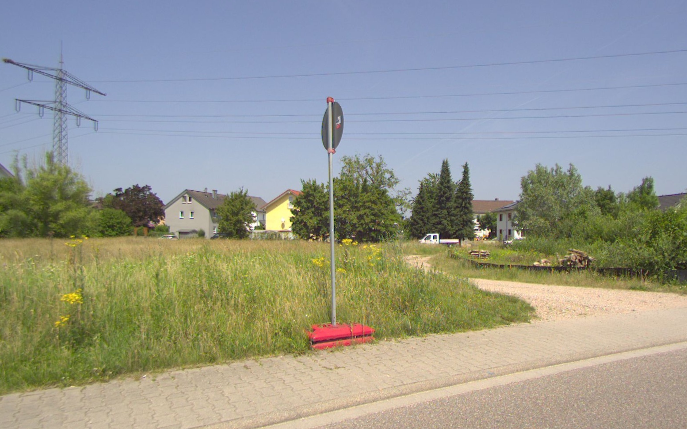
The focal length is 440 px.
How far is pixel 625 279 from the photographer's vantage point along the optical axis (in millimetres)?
11230

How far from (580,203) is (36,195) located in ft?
178

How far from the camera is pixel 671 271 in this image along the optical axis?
1103cm

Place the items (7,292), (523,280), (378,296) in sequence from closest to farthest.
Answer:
(7,292)
(378,296)
(523,280)

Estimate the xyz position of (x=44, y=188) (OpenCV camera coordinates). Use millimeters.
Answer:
(-32966, -2708, 48154)

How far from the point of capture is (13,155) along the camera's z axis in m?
48.8

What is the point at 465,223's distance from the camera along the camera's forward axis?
69.7m

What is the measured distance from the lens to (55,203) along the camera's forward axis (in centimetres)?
4817

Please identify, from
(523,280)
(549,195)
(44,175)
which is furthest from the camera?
(44,175)

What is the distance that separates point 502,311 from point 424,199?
212 feet

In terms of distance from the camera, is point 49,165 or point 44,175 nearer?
point 44,175

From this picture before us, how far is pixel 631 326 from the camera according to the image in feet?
20.8

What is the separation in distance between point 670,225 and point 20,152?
6032cm

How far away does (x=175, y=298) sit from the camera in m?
5.93

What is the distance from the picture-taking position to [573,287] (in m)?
10.2

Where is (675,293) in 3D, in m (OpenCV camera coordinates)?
(7.41, 1.70, 9.65)

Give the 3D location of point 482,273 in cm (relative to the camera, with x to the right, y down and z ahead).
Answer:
(502, 203, 1560)

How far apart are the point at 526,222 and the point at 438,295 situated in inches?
1577

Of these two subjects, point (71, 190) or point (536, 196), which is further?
point (71, 190)

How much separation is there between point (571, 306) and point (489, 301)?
5.01 ft

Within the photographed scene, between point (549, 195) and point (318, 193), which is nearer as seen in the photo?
point (549, 195)

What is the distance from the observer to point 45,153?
54061 millimetres

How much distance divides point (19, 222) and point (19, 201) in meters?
2.60
